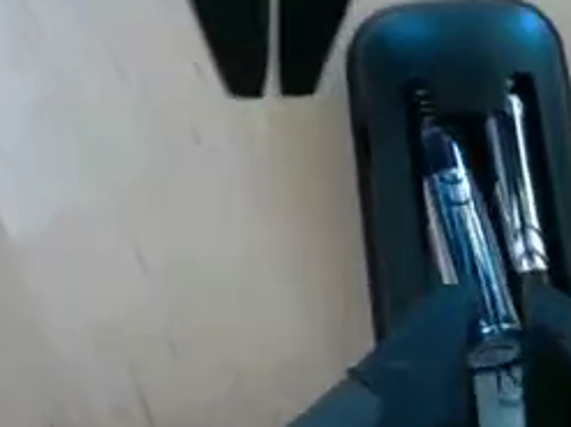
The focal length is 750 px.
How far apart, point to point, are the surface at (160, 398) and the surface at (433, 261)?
Measured point to point, the surface at (160, 398) and the surface at (433, 261) are 5.4 centimetres apart.
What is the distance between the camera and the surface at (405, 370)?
The depth of the surface at (405, 370) is 7.5 centimetres.
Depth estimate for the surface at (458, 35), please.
The surface at (458, 35) lies at roughly 12.7 centimetres from the camera.
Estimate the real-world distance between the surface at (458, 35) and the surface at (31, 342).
The distance of the surface at (458, 35) from the surface at (31, 342) is about 9.2 centimetres.
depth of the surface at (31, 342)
The distance between the camera and the surface at (31, 342) comes out to 14.2 centimetres.
